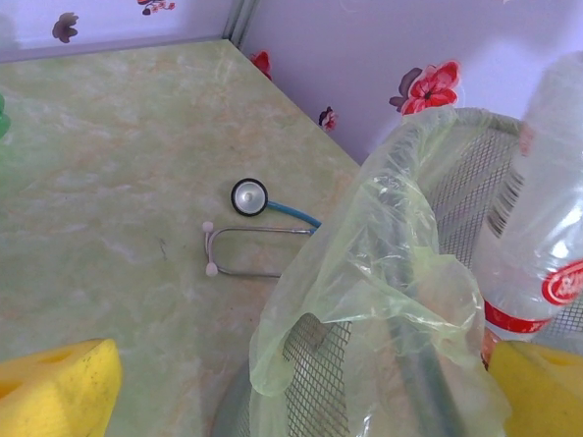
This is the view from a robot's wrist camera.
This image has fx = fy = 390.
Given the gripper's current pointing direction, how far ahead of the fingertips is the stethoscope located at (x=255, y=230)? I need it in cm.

That'd be 32 cm.

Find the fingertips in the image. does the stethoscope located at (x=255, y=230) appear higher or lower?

The stethoscope located at (x=255, y=230) is higher in the image.

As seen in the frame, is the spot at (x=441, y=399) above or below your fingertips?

The spot at (x=441, y=399) appears below the fingertips in the frame.

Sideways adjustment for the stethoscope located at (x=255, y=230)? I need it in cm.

That's 6 cm left.

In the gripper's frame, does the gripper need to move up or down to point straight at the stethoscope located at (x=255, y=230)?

It's down in the gripper's frame.

